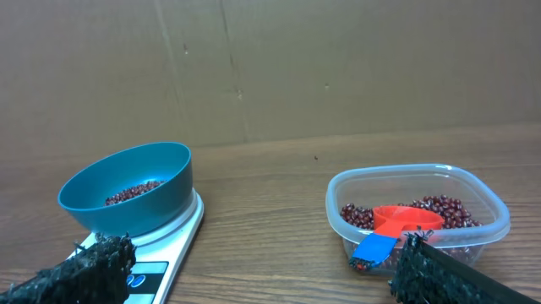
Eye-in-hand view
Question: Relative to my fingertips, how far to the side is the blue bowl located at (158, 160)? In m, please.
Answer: left by 0.179 m

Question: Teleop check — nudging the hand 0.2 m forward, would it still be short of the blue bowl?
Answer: yes

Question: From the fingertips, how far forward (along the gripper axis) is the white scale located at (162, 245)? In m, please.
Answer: 0.189 m

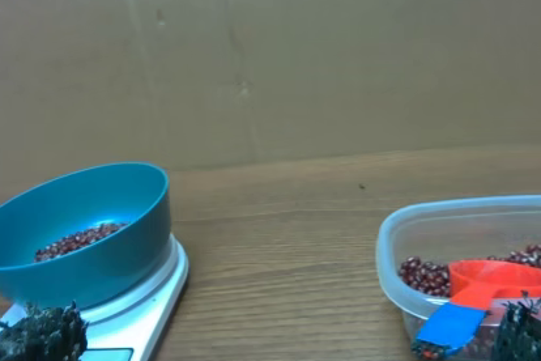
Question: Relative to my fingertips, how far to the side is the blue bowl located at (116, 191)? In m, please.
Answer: left by 0.184 m

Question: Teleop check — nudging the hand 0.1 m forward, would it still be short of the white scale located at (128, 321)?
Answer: yes

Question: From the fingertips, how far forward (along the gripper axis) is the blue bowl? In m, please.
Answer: 0.319 m

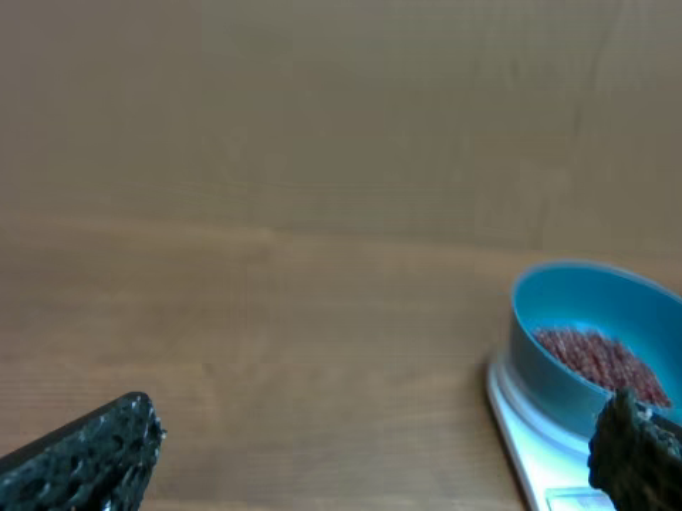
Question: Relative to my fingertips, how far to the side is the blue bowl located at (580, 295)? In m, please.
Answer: right by 0.180 m

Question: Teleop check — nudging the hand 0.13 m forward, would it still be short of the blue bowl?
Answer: yes

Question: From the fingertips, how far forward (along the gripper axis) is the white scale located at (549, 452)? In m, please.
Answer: 0.171 m

